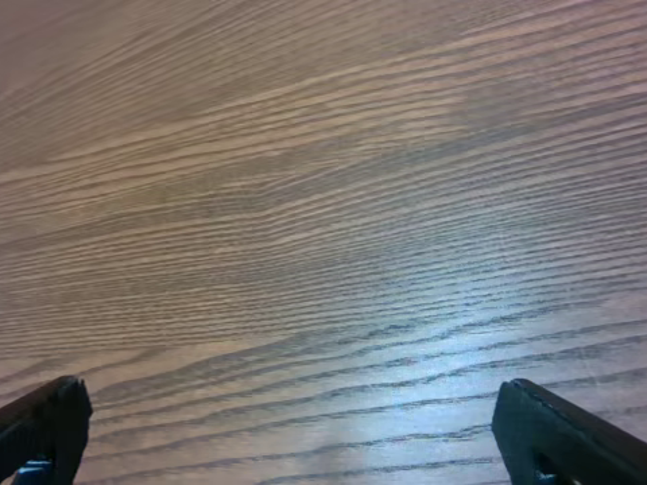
1. What's the depth of the spot at column 364, row 231 in this frame, in mm? A rough figure will do.
217 mm
2. Is the spot at column 371, row 112 at less than 200 mm from the camera? (Y/N)
N
3. Work out how far the spot at column 243, row 253 is from the camera's viewpoint. Use mm. A rough figure will do.
233 mm
4. Not the pixel distance, the real one: how far is the spot at column 570, row 162 from the spot at column 209, row 24, in mm? A rough figure will do.
284 mm
5. What's the distance to the spot at column 209, row 24 from the camera position, in mm? A rough figure will do.
344 mm
